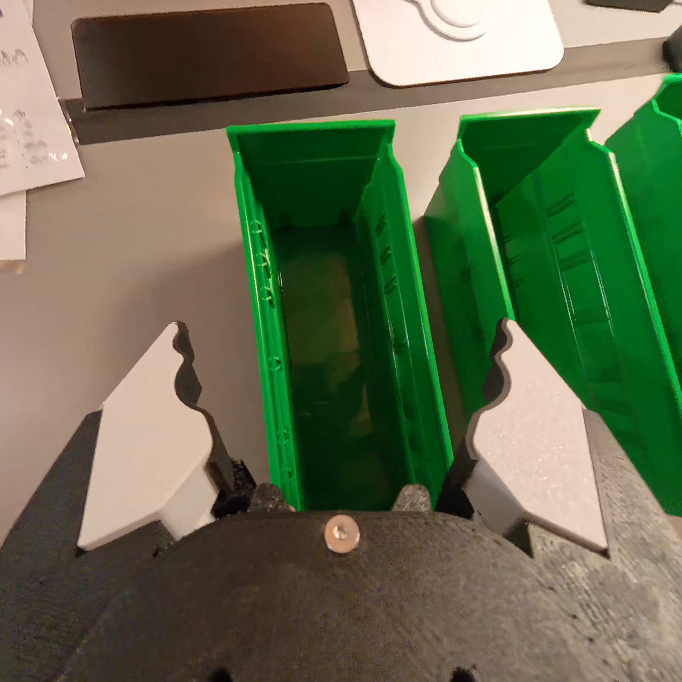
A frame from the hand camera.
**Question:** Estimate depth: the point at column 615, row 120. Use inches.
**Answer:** 12.7 in

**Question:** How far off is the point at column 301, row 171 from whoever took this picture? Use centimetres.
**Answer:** 20.7 cm

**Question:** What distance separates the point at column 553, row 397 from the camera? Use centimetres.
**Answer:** 8.3 cm

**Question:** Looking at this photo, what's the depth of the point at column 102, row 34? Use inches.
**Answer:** 10.9 in

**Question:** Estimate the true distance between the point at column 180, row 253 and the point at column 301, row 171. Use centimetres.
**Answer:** 13.6 cm

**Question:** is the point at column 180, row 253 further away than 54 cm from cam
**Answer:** no

